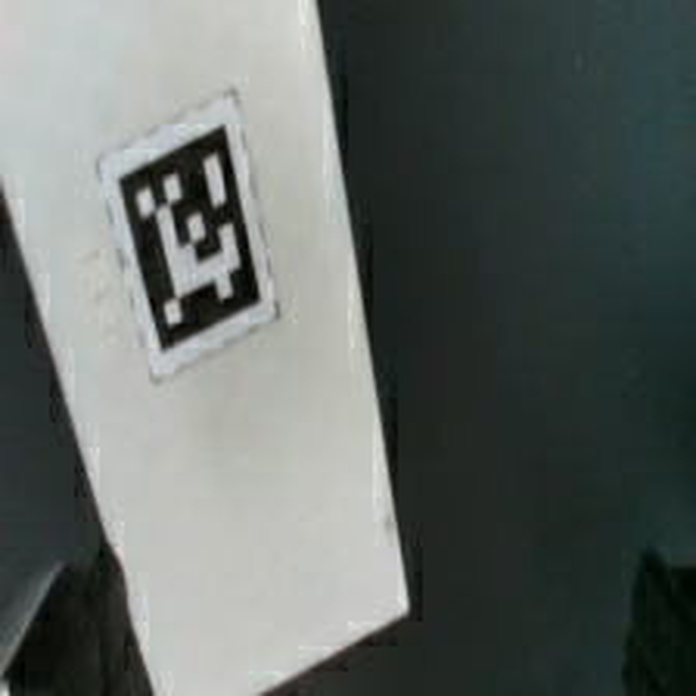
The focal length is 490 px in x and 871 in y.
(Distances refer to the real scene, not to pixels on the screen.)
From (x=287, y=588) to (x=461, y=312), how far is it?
0.062 metres

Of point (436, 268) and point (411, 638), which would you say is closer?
point (436, 268)

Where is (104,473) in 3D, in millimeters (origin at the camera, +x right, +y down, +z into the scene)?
(-50, 15, 99)

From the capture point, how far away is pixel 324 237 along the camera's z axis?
0.313 feet

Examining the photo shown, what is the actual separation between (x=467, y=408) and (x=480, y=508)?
0.064 ft

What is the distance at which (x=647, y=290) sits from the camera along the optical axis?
0.461ft

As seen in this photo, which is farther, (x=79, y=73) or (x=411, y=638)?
(x=411, y=638)

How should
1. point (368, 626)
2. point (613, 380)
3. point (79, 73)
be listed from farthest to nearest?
point (613, 380) > point (368, 626) > point (79, 73)

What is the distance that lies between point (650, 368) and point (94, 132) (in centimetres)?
14.8

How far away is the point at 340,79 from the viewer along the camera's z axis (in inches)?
4.70

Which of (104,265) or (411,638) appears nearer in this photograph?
(104,265)

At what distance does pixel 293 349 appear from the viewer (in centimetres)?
9.9

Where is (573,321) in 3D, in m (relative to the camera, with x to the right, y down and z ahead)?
(0.062, -0.003, 0.140)

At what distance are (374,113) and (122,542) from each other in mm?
79

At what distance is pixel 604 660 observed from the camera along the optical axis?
6.49 inches

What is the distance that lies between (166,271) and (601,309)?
116 mm

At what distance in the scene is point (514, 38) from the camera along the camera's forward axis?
0.123 m

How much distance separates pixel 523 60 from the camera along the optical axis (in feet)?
0.406

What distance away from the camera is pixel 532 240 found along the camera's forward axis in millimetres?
134

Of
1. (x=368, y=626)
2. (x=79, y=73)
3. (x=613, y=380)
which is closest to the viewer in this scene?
(x=79, y=73)

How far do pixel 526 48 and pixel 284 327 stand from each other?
74mm

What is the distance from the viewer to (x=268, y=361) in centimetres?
9.9

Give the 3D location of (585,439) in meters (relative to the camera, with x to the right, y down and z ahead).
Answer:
(0.070, 0.016, 0.148)
